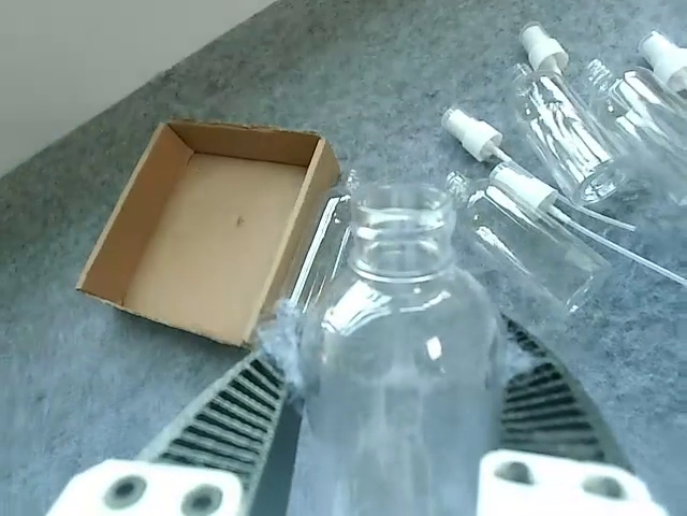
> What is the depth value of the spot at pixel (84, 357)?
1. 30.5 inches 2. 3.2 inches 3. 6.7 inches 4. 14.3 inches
4. 14.3 inches
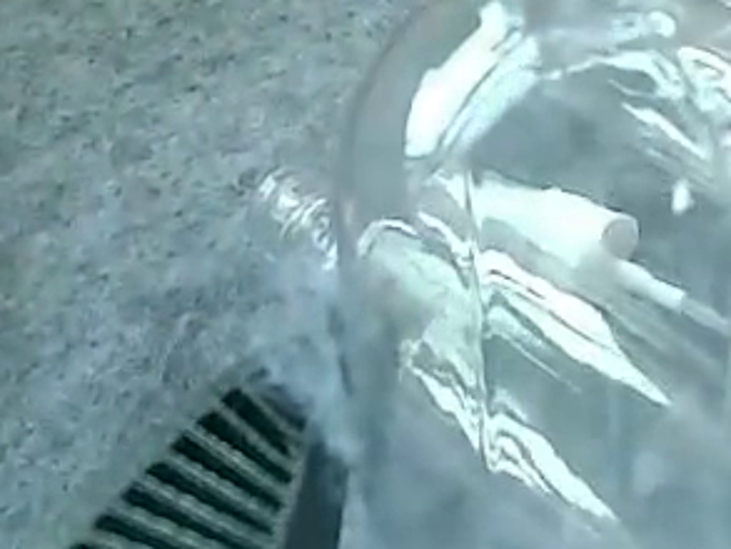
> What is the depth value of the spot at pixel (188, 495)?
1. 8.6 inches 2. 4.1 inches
2. 4.1 inches
